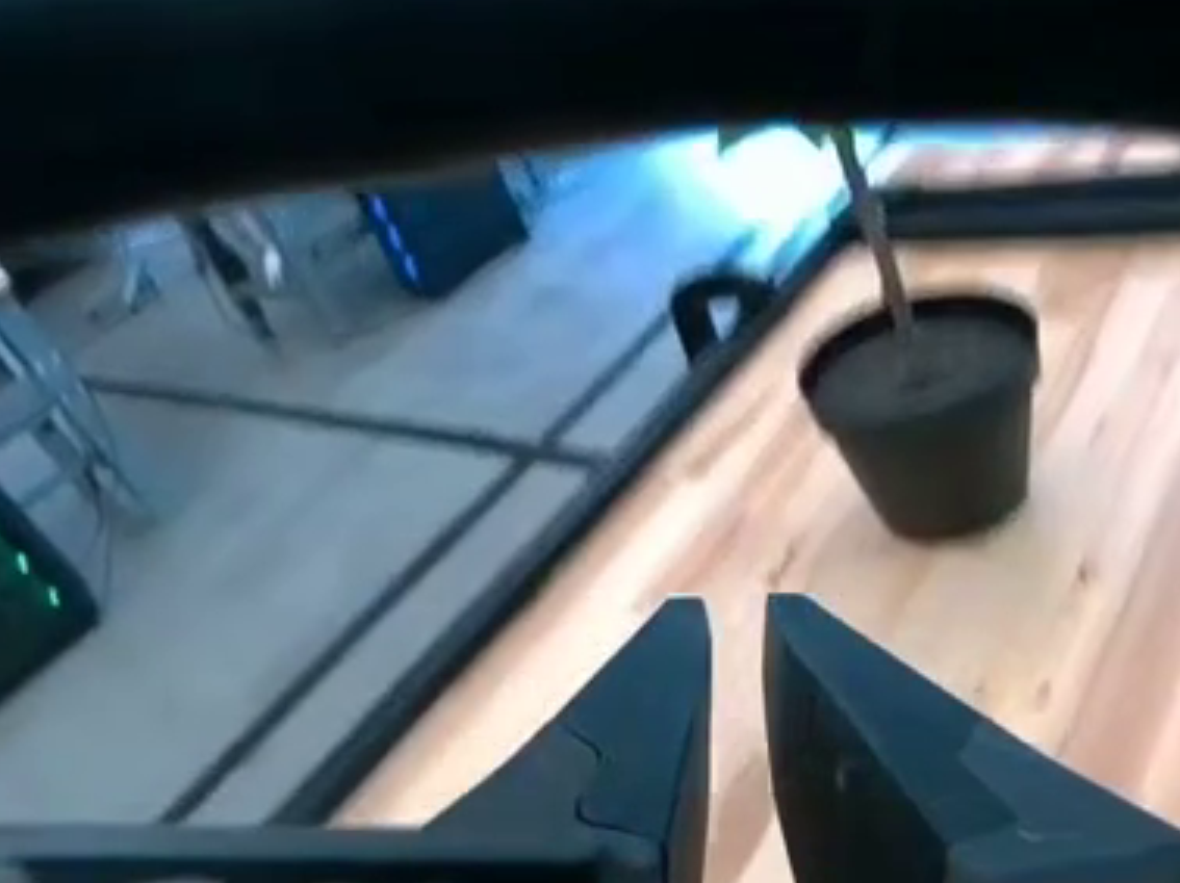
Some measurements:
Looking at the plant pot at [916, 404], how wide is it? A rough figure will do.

About 0.10m across.

